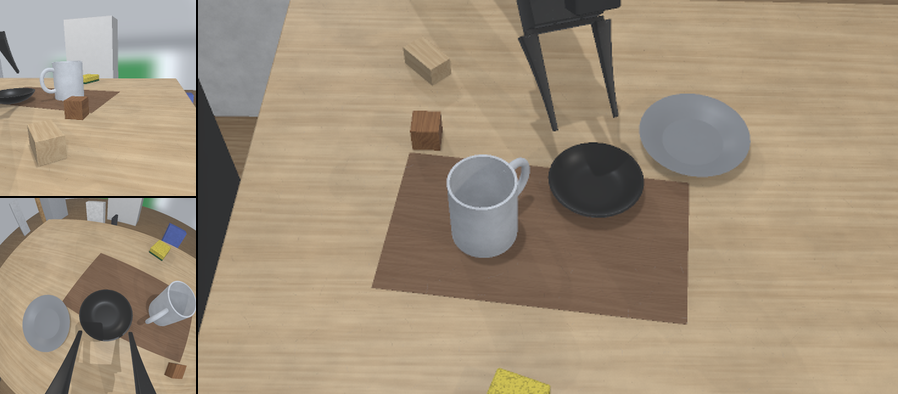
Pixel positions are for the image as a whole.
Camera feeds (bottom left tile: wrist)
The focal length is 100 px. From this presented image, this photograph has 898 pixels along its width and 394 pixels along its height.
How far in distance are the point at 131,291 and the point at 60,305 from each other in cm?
18.1

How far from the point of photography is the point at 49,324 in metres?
0.235

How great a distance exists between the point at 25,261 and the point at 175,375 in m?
0.597

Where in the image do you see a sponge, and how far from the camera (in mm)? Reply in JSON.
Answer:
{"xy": [160, 250], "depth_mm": 296}

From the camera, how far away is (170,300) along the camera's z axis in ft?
0.738

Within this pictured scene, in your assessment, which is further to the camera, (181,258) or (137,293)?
(181,258)

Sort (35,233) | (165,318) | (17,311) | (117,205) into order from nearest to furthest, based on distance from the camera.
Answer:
1. (165,318)
2. (17,311)
3. (35,233)
4. (117,205)

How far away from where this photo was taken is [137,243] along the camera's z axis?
0.344m

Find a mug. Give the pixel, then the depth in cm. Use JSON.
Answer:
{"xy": [178, 301], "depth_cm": 20.1}

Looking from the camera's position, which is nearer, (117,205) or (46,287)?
(46,287)

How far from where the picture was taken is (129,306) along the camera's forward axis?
22.3 centimetres

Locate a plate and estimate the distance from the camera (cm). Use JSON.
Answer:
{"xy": [46, 323], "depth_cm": 23.7}

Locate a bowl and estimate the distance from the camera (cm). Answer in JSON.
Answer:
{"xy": [105, 315], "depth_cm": 23.8}

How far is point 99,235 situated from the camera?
1.213ft

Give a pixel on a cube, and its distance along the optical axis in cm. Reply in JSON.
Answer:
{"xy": [175, 370], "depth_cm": 14.1}

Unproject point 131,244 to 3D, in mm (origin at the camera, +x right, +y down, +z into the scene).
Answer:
(122, -194, 342)

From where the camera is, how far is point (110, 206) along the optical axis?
174.3 cm

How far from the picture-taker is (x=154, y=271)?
0.288m

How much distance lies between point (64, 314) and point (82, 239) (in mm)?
294

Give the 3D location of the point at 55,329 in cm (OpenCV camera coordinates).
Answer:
(-10.3, 8.0, 22.9)

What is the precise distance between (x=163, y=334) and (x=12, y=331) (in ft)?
1.401

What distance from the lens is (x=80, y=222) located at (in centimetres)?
43.3
